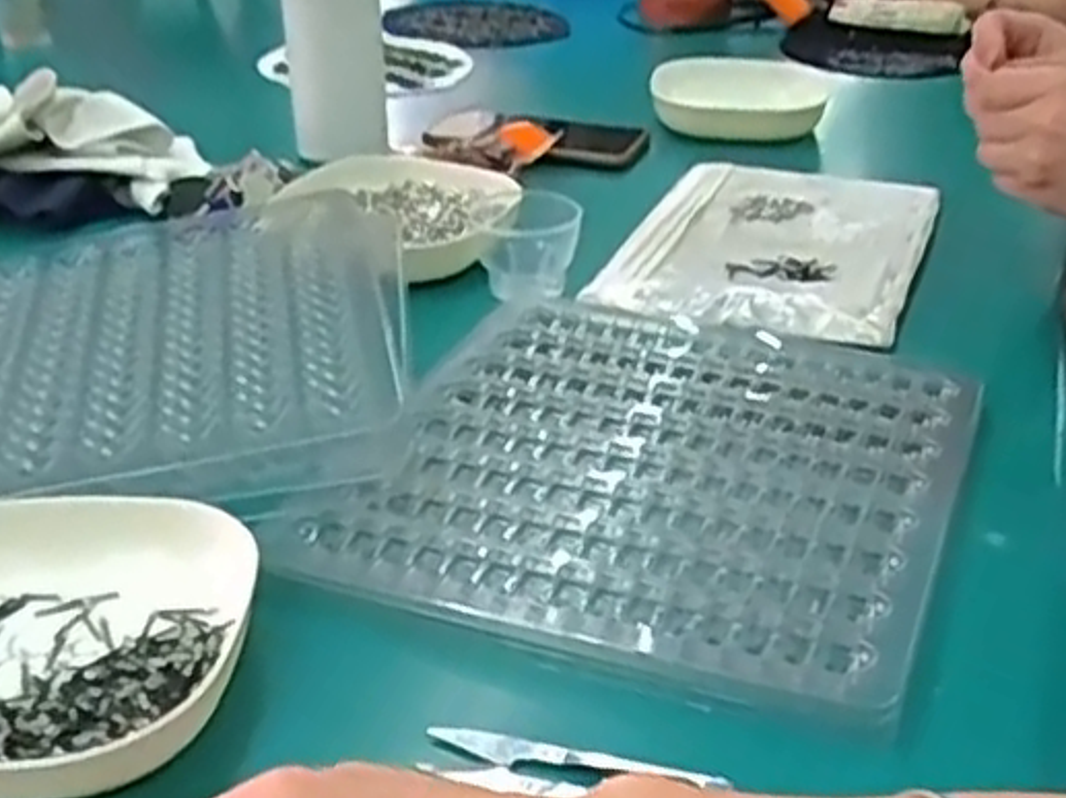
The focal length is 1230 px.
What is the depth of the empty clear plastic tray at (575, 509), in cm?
56.1
